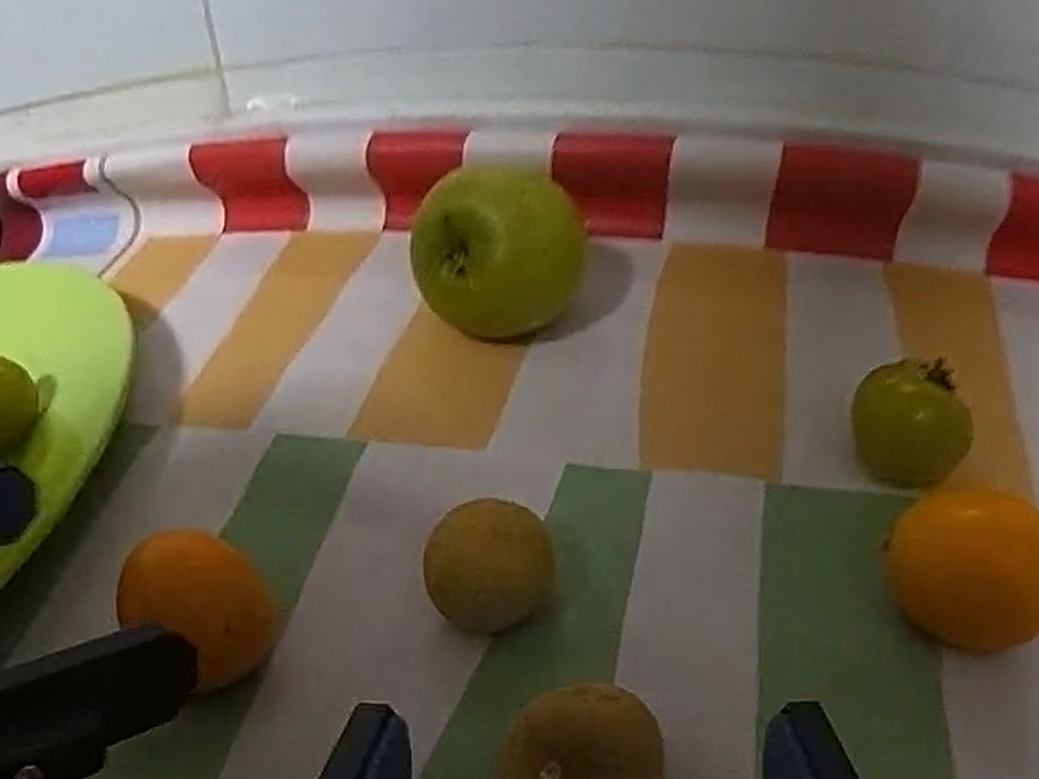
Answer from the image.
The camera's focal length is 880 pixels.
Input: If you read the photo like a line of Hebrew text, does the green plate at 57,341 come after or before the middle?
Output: after
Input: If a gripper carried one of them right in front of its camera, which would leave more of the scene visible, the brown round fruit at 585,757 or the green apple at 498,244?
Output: the brown round fruit
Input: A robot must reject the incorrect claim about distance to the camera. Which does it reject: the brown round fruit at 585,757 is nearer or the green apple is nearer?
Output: the green apple is nearer
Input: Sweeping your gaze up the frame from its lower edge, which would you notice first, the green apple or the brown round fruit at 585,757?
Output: the brown round fruit
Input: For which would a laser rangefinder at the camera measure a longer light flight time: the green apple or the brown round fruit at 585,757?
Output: the green apple
